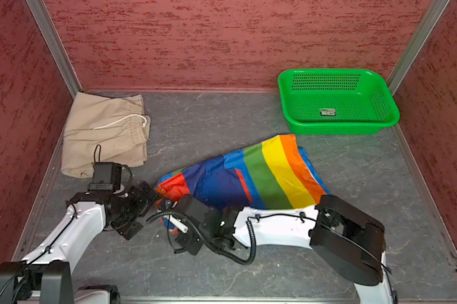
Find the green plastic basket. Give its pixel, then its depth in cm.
(355, 102), 121.2 cm
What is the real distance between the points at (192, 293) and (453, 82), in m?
0.93
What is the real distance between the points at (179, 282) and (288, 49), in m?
0.80
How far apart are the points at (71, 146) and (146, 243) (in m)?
0.42
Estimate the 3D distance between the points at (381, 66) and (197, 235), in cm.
93.5
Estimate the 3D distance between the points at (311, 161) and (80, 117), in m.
0.79
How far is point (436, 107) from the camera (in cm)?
101.3
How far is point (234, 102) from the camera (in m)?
1.22
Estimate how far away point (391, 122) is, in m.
1.04
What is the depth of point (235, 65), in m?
1.17
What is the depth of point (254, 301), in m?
0.81
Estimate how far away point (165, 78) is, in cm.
122.6
